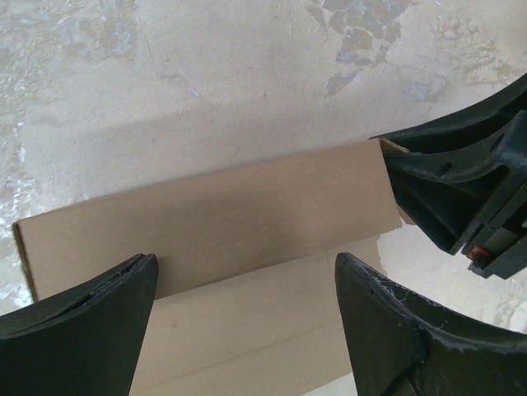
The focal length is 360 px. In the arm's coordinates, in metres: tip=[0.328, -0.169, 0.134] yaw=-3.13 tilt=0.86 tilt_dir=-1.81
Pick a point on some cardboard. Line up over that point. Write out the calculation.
Cardboard: at (246, 228)
Spot straight below the gripper: (236, 255)
Offset right in the image ~ 0.005 m
Offset up in the image ~ 0.012 m
Image right, in the arm's axes = (cos(yaw), sin(yaw)) = (cos(-3.13), sin(-3.13)) = (-1.000, -0.012)
Image up, in the arm's axes = (-sin(yaw), cos(yaw)) = (0.012, -1.000)
Move = offset right * image right + offset up * image up = 0.005 * (-1.000, -0.012) + 0.012 * (0.012, -1.000) = (-0.005, -0.012) m
Goal = tip + move = (0.328, -0.169) + (-0.005, -0.012) = (0.323, -0.181) m
Distance to move = sqrt((-0.005)**2 + (-0.012)**2) = 0.013 m
Lined up already (within 0.02 m)? 0.013 < 0.02, so yes
